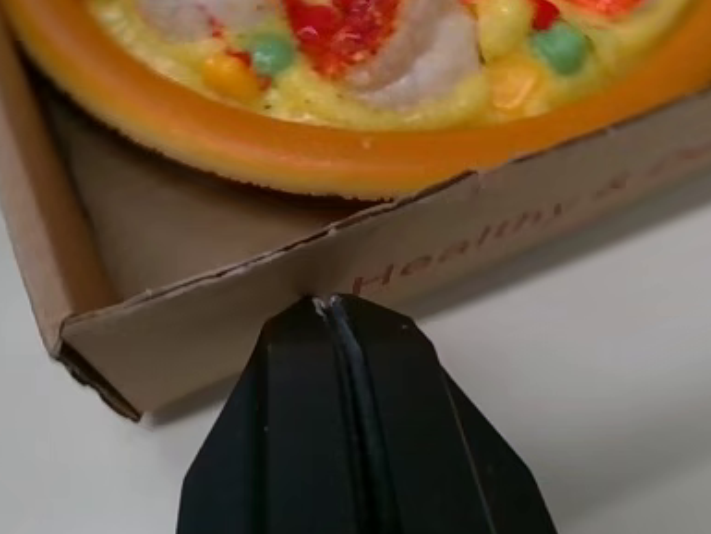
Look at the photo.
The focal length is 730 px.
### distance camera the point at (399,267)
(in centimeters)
11.1cm

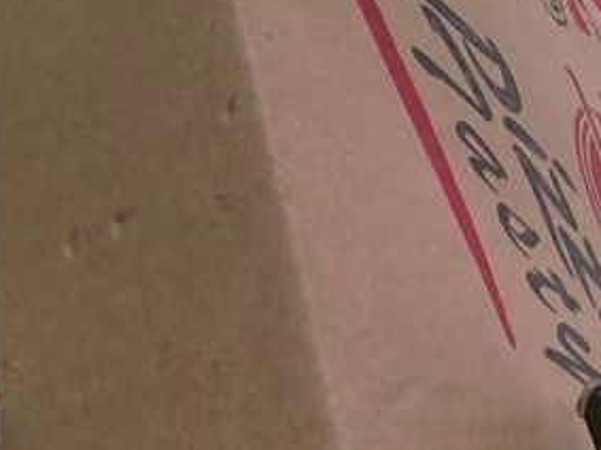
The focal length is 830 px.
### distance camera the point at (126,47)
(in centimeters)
9.8cm

